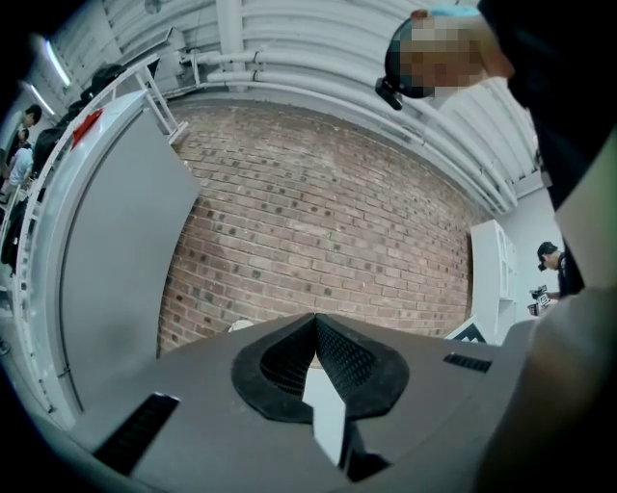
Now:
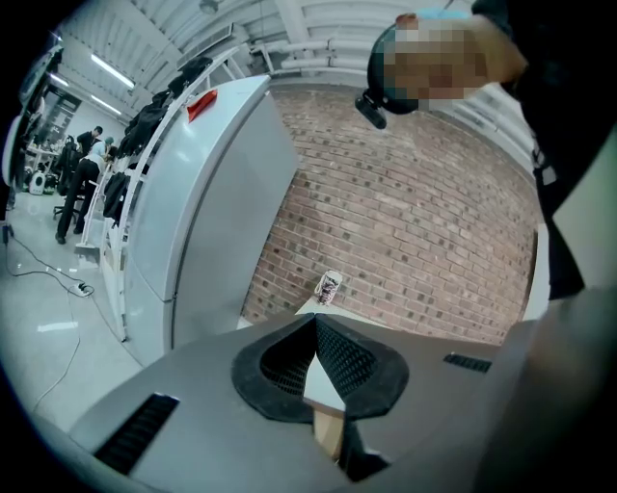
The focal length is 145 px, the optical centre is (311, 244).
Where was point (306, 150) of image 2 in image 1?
[212, 173]
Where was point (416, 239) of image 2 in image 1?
[339, 267]
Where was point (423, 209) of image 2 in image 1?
[344, 233]
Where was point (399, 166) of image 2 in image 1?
[316, 187]
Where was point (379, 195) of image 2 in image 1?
[292, 223]
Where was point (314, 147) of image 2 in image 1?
[222, 170]
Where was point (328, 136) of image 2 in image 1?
[239, 156]
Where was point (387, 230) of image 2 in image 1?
[303, 262]
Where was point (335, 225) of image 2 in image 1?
[243, 263]
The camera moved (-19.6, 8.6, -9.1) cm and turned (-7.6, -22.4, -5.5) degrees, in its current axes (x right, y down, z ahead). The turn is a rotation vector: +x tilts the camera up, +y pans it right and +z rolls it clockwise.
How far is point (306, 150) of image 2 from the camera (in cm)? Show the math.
Same point in image 1: (212, 173)
Lens distortion: too large to triangulate
Estimated depth ≈ 91.6 cm
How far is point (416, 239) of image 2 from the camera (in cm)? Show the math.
Same point in image 1: (339, 267)
Lens distortion: too large to triangulate
Estimated depth ≈ 72.7 cm
